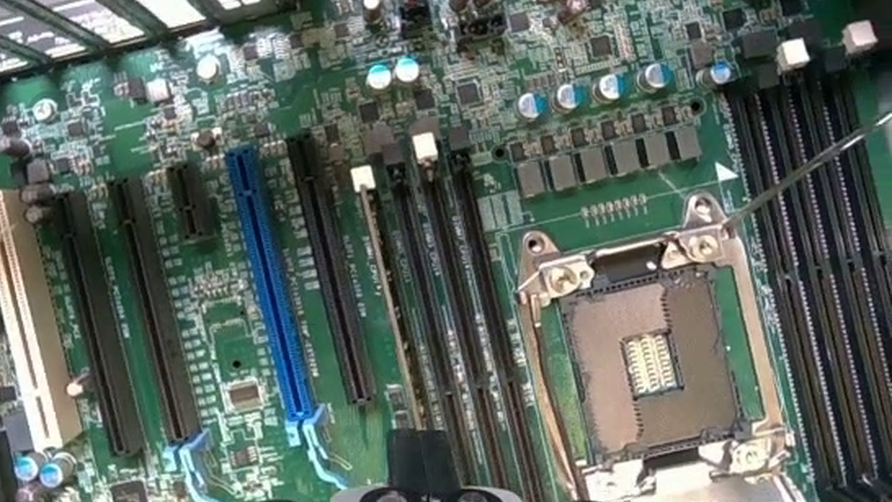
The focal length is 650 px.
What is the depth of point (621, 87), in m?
0.204
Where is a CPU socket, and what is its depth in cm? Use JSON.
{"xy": [659, 358], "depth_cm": 21.3}
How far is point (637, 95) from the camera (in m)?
0.212
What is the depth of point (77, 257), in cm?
21.2
